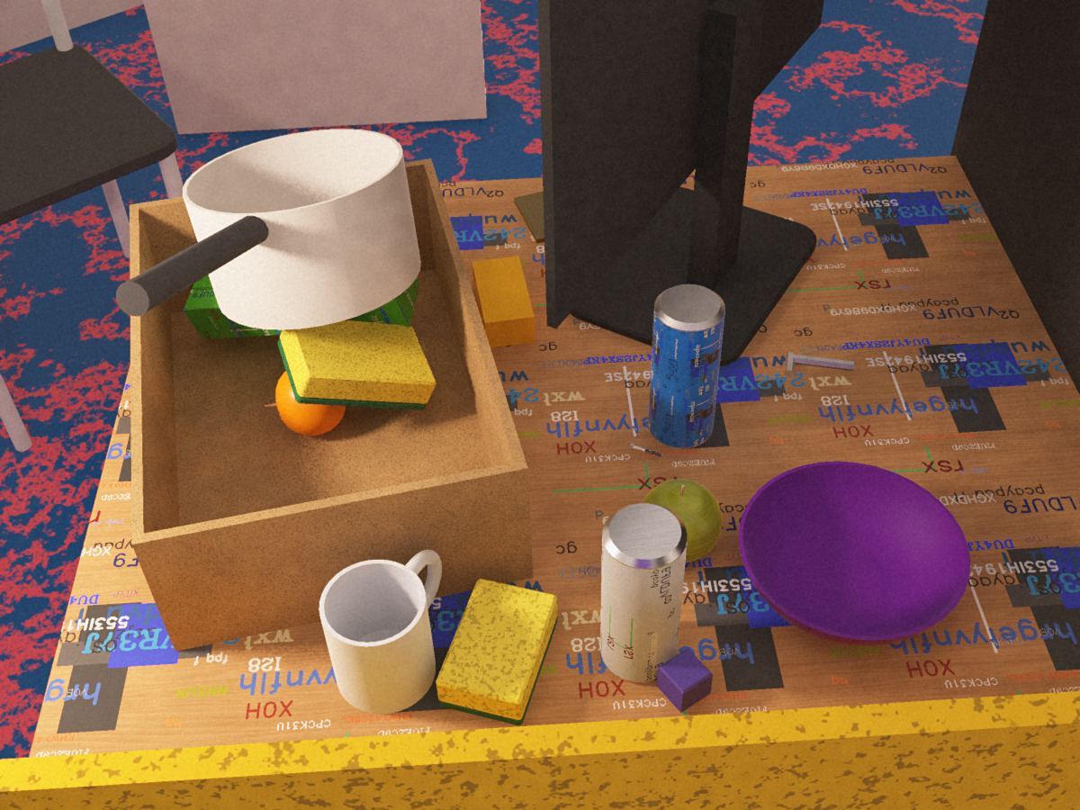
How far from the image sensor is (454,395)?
1.056m

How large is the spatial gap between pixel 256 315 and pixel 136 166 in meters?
1.159

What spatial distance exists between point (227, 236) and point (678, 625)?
0.400 meters

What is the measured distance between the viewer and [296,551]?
841 millimetres

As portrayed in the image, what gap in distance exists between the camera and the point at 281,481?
992 millimetres

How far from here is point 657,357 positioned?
0.954 metres

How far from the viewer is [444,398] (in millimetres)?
1054

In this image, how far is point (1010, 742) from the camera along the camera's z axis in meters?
0.712

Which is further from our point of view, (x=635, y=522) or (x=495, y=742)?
(x=635, y=522)

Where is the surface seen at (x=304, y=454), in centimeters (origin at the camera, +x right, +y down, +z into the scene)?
(-19.1, 4.0, 101.3)

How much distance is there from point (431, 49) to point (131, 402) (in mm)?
1997

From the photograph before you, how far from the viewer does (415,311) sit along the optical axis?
1.135 m

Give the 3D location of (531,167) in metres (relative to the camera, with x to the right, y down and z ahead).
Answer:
(-0.019, -0.516, 2.721)

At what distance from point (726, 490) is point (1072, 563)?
0.257 meters

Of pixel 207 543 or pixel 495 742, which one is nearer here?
pixel 495 742

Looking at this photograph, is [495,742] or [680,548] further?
[680,548]

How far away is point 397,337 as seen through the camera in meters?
1.018
